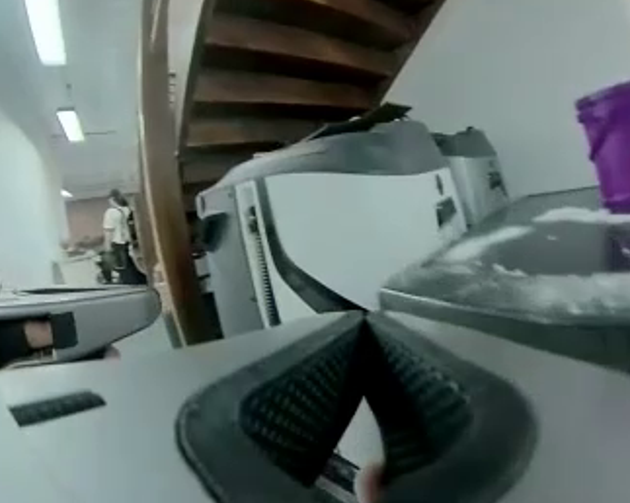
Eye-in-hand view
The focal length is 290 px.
Operator: I'm checking: pixel (x=568, y=90) further than 20 in from the camera? Write 1 for yes and 0 for no.
Robot: 1
Operator: Tell me the distance from the camera to pixel (x=240, y=318). Answer in inches. Round it. Tell me briefly.
Robot: The z-distance from the camera to pixel (x=240, y=318) is 30 in.
Operator: does pixel (x=235, y=178) exceed 10 in in distance from the camera
Write 1 for yes and 0 for no.
Robot: 1
Operator: Tell me which of pixel (x=207, y=168) and pixel (x=367, y=215) sits nearer to the lens. Use a full sentence.
Robot: Of pixel (x=207, y=168) and pixel (x=367, y=215), the lower depth value goes to pixel (x=367, y=215).
Operator: What's the depth to pixel (x=121, y=92)? Answer in inches. Round it. Tell me briefly.
Robot: Measured from the camera, pixel (x=121, y=92) is 105 in away.
